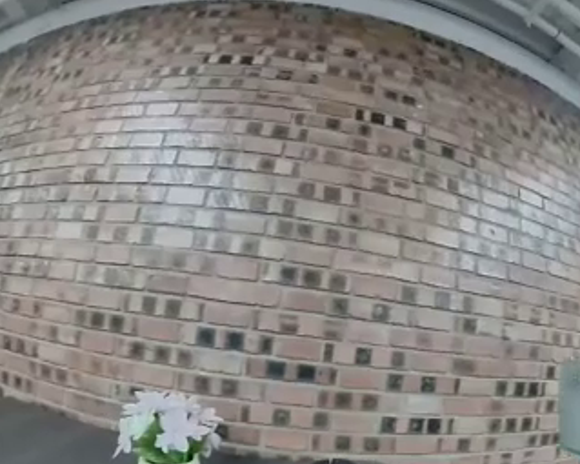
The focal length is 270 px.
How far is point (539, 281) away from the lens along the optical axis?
67.2cm

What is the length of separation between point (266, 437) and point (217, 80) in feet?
3.50

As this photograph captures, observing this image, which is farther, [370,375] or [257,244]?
[257,244]

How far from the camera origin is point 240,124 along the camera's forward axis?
842 mm

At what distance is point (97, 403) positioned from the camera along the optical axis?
1.937 ft

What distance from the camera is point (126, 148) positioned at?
2.730 feet

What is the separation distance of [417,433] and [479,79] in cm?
131.6

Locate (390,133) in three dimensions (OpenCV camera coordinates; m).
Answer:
(0.294, -0.314, 0.832)

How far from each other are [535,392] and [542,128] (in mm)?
1057

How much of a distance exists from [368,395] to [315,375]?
148mm

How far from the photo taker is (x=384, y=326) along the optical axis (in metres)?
0.64

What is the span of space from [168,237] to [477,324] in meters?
0.89

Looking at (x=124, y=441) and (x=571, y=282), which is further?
(x=571, y=282)

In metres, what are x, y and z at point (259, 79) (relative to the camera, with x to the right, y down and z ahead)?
(-0.108, -0.498, 0.905)

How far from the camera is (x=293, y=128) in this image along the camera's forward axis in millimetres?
834

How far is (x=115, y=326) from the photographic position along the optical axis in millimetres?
657

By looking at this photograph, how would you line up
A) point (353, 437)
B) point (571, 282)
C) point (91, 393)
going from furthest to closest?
point (571, 282) → point (91, 393) → point (353, 437)

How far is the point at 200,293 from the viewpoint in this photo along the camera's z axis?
679mm

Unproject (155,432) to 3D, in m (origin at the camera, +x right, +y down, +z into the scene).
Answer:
(-0.230, 0.297, 0.345)

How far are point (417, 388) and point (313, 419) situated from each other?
0.29 metres

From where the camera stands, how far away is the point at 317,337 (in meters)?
0.63

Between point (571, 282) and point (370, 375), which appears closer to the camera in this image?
point (370, 375)

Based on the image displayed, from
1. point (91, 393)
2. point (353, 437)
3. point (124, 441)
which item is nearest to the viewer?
point (124, 441)
